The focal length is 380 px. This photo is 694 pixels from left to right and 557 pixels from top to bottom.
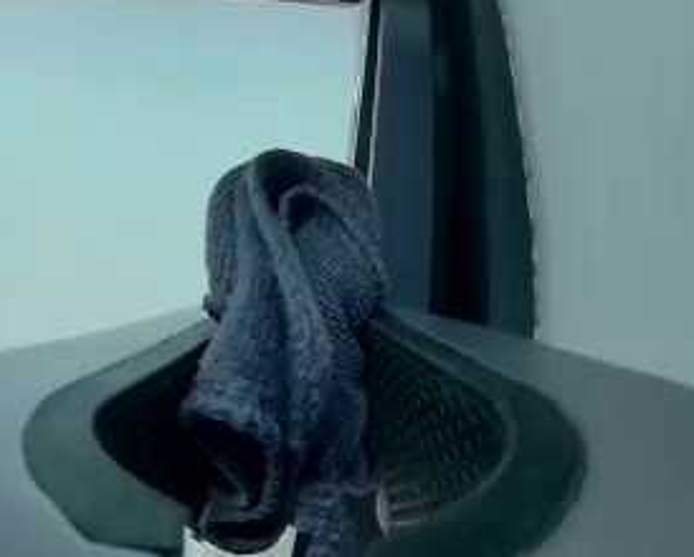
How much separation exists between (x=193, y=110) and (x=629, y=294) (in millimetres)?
328

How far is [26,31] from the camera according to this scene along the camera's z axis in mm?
274

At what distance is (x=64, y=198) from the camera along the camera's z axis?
29.4cm

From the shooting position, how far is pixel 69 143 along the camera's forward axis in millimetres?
291

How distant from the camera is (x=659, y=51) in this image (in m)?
0.075

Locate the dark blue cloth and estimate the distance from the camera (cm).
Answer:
(284,302), 9.0 cm

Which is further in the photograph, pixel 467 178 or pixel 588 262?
pixel 467 178

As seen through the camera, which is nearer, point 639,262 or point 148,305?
point 639,262

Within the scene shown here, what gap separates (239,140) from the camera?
0.991 ft

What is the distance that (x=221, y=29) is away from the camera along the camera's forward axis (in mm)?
291

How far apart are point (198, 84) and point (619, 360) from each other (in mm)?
345

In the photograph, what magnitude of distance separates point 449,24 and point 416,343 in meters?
0.188

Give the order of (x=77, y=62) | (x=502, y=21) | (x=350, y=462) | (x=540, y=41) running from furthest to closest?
(x=77, y=62) > (x=502, y=21) > (x=540, y=41) > (x=350, y=462)

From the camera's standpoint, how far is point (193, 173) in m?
0.301

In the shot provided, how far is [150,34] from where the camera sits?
0.286 meters

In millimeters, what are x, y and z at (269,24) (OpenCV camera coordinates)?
(-72, -231, 294)

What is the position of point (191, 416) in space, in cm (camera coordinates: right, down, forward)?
(-3.2, 3.1, 8.2)
